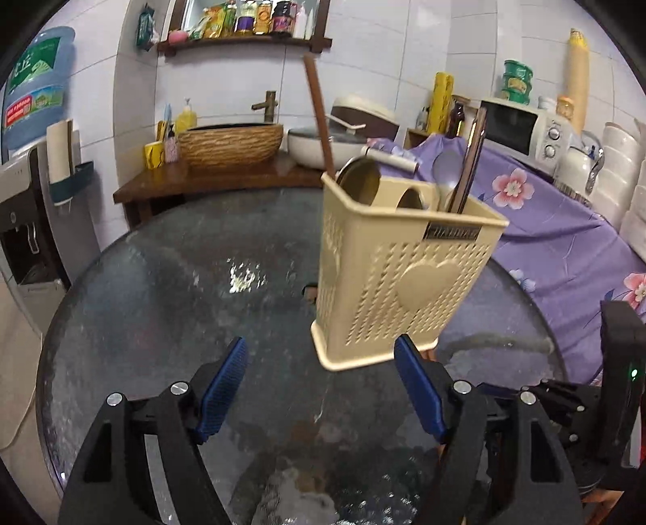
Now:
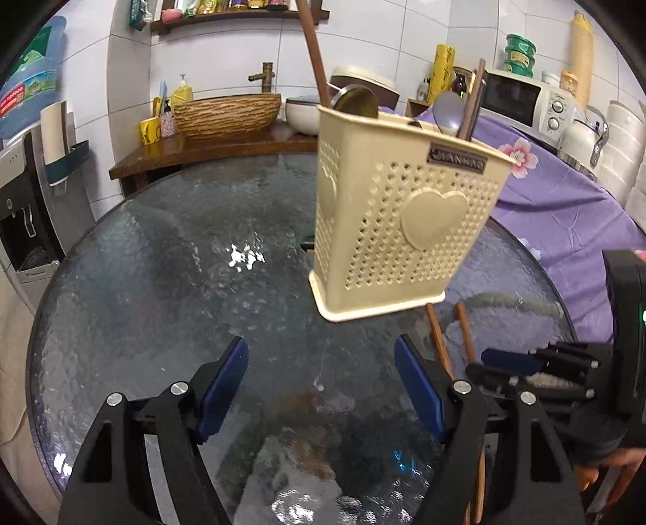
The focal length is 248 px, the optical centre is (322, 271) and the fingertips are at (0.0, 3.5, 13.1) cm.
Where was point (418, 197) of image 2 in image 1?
[413, 270]
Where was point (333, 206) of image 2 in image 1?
[336, 278]
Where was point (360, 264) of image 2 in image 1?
[359, 325]
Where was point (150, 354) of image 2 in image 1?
[154, 377]
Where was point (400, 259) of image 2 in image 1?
[395, 319]
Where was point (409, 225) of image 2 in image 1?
[404, 292]
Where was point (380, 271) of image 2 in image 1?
[377, 329]
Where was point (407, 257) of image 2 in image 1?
[402, 316]
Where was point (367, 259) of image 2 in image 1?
[365, 321]
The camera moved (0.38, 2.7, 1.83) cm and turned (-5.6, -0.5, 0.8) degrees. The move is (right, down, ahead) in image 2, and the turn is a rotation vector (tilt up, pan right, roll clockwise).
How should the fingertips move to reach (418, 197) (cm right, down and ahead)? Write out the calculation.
Match in image 1: (413, 270)
Lens distortion: too large to triangulate
Depth by eye ≈ 13.5 cm
Right of the camera ≈ 5.7 cm
Down from the camera ≈ -4.4 cm
From the fingertips = (right, down, depth) − fingertips = (5.7, -4.4, 13.5) − (0.0, 3.5, 13.1) = (5.7, -7.9, 0.4) cm
If I closed now, would that point be between the fingertips? no
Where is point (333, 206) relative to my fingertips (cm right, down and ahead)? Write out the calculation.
Match in image 1: (336, 278)
Lens distortion: small
Without the rotation = (336, 278) rotated by (5.6, 0.5, -0.8) degrees = (338, 254)
Shift in y = 254 − 206 = 48 px
Pixels from centre = 254 − 271 = -17 px
Depth = (focal length × move down − pixels from centre × move ahead) ÷ shift = (248 × 2.7 − (-17) × 1.83) ÷ 48 = (669.6 − (-31.11)) ÷ 48 = 700.71 ÷ 48 = 14.6 cm
Right of the camera = (x − centre x) × depth ÷ focal length = (333 − 322) × 14.6 ÷ 248 = 0.6 cm
Down from the camera = (y − centre y) × depth ÷ focal length = (206 − 271) × 14.6 ÷ 248 = -3.8 cm
From the fingertips = (right, down, depth) − fingertips = (0.6, -3.8, 14.6) − (0.0, 3.5, 13.1) = (0.6, -7.3, 1.5) cm
If I closed now, would that point be between the fingertips? no
